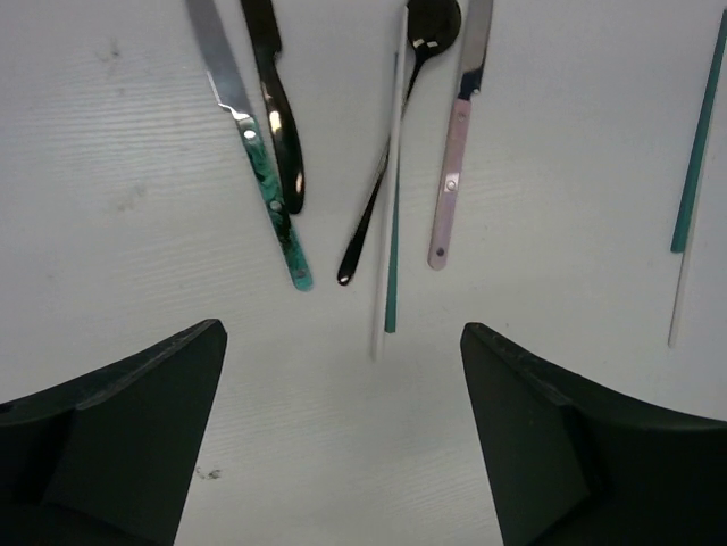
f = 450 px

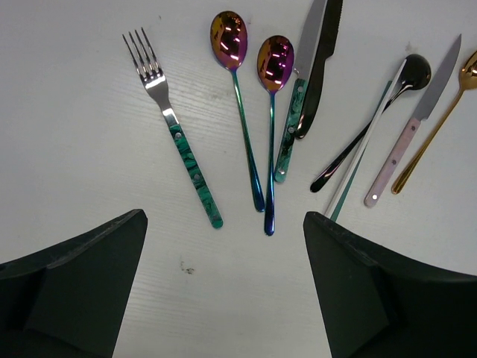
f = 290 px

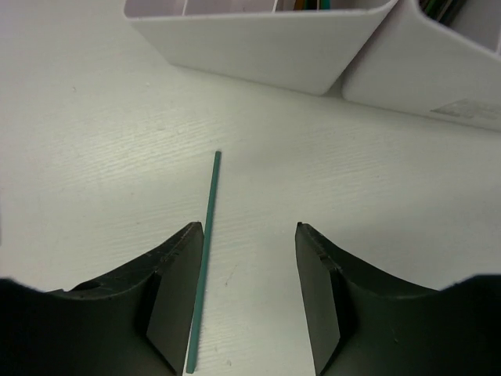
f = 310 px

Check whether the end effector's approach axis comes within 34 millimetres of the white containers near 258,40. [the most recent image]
no
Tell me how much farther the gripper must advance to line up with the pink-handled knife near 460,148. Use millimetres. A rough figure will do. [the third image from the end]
181 millimetres
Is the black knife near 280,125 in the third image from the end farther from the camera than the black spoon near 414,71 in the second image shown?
no
